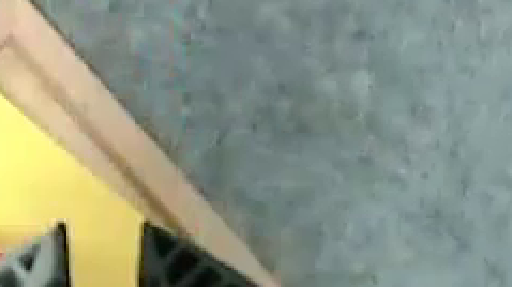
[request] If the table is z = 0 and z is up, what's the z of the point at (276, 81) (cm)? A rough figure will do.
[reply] Its height is 0 centimeters.
